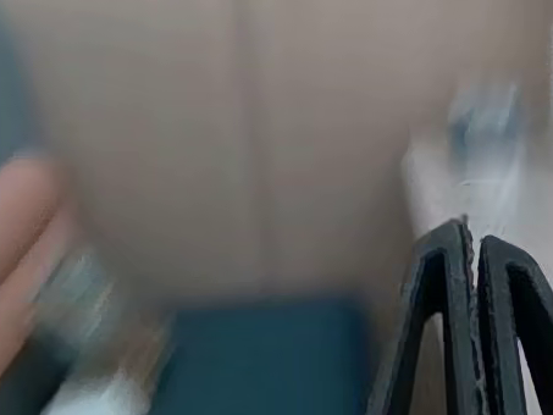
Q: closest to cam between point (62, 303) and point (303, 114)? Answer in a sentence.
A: Out of point (62, 303) and point (303, 114), closest to the camera is point (62, 303).
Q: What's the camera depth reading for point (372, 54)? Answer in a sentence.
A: The picture puts point (372, 54) at a depth of 4.8 feet.
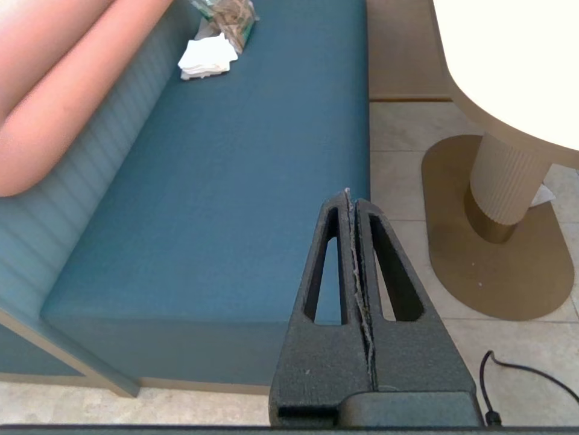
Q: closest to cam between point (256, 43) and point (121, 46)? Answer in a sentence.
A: Out of point (256, 43) and point (121, 46), closest to the camera is point (121, 46).
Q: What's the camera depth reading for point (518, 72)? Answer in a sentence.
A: The picture puts point (518, 72) at a depth of 1.3 feet.
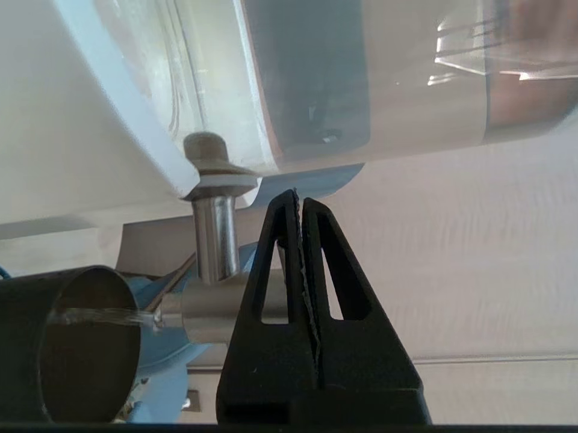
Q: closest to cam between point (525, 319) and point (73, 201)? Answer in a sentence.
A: Out of point (525, 319) and point (73, 201), closest to the camera is point (73, 201).
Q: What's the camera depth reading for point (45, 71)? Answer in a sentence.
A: The picture puts point (45, 71) at a depth of 0.3 feet.
